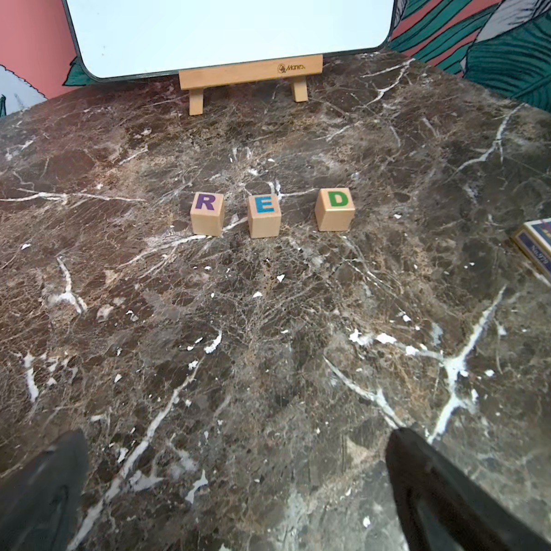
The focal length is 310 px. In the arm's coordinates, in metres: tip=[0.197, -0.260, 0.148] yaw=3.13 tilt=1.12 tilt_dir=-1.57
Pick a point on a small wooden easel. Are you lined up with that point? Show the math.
Small wooden easel: pixel (293, 67)
Going straight down, the gripper lands at: (236, 483)
Offset right in the picture ≈ 0.079 m
Offset up in the picture ≈ 0.433 m
Picture right, in the arm's axes = (cos(yaw), sin(yaw)) = (cos(3.13), sin(3.13)) = (-1.000, 0.012)
Picture up, in the arm's axes = (-sin(yaw), cos(yaw)) = (-0.012, -1.000)
Move = offset right × picture right + offset up × picture up = 0.079 × (-1.000, 0.012) + 0.433 × (-0.012, -1.000) = (-0.084, -0.432) m
Goal = tip + move = (0.197, -0.260) + (-0.084, -0.432) = (0.113, -0.692) m
Length of the move = √((-0.084)² + (-0.432)²) = 0.440 m
Lined up (within 0.02 m)? 0.440 ≥ 0.02, so no
